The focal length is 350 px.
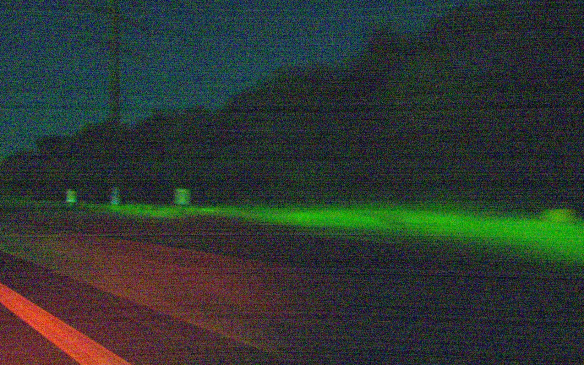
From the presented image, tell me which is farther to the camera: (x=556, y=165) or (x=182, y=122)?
(x=182, y=122)

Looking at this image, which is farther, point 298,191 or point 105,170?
point 105,170

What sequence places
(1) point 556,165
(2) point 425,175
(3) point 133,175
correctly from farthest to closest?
(3) point 133,175, (2) point 425,175, (1) point 556,165

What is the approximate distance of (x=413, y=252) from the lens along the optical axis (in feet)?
9.96

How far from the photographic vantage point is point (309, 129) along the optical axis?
108 ft

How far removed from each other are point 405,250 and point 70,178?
64422 mm

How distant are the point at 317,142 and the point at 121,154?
31914 millimetres

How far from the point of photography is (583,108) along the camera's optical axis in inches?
886

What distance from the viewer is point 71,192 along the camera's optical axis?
5637cm

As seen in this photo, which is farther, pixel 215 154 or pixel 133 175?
pixel 133 175

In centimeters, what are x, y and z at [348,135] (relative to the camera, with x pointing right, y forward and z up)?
(467, 3015, 385)

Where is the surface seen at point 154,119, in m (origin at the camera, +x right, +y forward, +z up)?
(-21.45, 54.14, 9.49)

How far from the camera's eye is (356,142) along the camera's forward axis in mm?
31582

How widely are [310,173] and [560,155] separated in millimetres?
16141

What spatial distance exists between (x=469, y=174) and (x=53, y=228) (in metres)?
24.6

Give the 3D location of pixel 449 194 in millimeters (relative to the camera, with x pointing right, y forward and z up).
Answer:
(11069, 25696, -858)

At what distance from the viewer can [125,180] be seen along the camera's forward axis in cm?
4805

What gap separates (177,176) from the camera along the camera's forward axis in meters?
40.3

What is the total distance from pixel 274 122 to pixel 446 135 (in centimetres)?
1376

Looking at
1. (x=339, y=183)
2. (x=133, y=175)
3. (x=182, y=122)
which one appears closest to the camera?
(x=339, y=183)

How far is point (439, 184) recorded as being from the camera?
26.4 m

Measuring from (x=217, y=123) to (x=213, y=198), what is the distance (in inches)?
310

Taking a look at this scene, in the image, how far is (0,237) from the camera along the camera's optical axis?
9.64m
